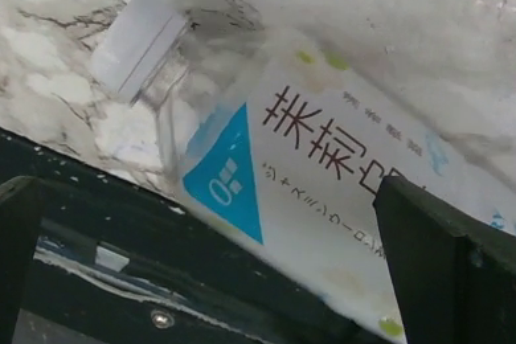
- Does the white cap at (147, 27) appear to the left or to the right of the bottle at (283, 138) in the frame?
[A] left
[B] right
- [A]
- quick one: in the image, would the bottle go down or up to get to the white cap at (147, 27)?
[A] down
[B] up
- [B]
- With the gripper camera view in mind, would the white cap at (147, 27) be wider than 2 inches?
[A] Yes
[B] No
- [B]
